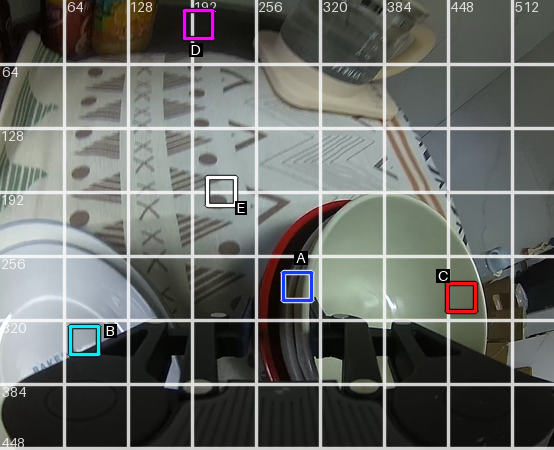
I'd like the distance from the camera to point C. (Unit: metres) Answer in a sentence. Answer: Point C is at a depth of 0.174 m.
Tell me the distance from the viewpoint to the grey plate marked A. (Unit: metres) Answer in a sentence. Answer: The camera depth at the grey plate marked A is 0.134 m.
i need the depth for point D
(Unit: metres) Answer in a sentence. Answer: From the viewpoint of this photo, point D is 0.309 m away.
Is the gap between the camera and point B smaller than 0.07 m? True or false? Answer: false
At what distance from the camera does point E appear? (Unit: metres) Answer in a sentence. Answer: Along the camera's viewing axis, point E is 0.247 m out.
